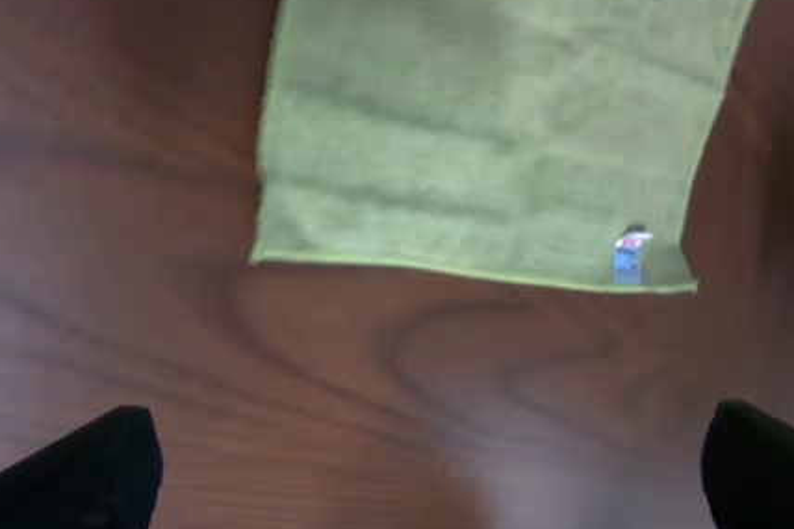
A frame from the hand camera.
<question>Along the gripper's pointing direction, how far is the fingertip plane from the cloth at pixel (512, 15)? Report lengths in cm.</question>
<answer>23.1 cm.</answer>
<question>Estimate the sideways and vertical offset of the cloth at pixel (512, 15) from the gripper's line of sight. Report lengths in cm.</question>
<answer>Right by 4.4 cm; up by 3.3 cm.</answer>
